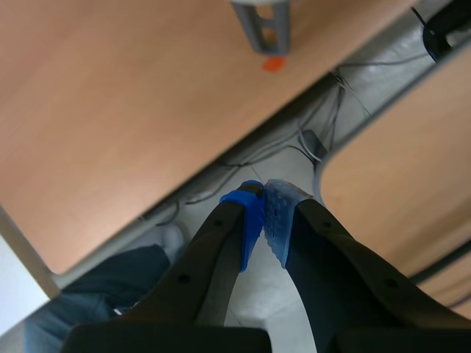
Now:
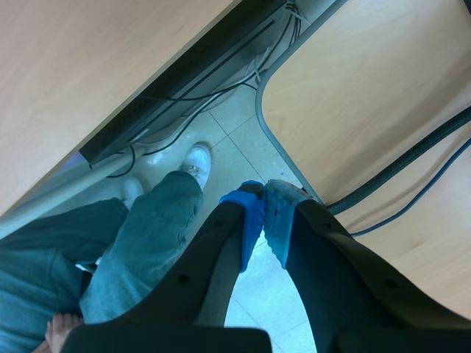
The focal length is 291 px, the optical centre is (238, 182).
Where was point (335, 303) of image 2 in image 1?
on the gripper
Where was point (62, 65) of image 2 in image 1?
[142, 141]
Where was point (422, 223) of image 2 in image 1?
out of view
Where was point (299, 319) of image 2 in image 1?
out of view
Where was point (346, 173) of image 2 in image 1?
[403, 253]
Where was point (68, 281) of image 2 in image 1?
hidden
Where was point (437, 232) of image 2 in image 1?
out of view
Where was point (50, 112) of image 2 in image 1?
[126, 180]
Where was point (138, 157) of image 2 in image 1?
[182, 206]
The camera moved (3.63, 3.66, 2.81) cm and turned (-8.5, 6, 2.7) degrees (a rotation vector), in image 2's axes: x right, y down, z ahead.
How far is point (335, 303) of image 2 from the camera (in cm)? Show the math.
Match in image 1: it moves with the camera, so can't triangulate
Estimated depth ~ 7.7 cm
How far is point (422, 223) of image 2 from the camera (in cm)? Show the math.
Match in image 1: out of view, so can't triangulate
Estimated depth ~ 37.4 cm
